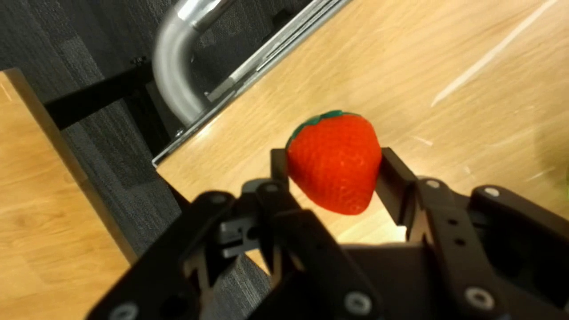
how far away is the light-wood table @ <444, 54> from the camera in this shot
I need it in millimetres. Approx. 174 millimetres
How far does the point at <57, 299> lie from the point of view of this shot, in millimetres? Approx. 506 millimetres
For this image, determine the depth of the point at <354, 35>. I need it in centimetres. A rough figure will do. Approx. 17 centimetres
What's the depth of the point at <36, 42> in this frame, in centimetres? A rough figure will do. Approx. 107 centimetres
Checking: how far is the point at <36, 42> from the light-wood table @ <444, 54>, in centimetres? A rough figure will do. Approx. 132 centimetres
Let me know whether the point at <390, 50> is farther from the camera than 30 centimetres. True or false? False
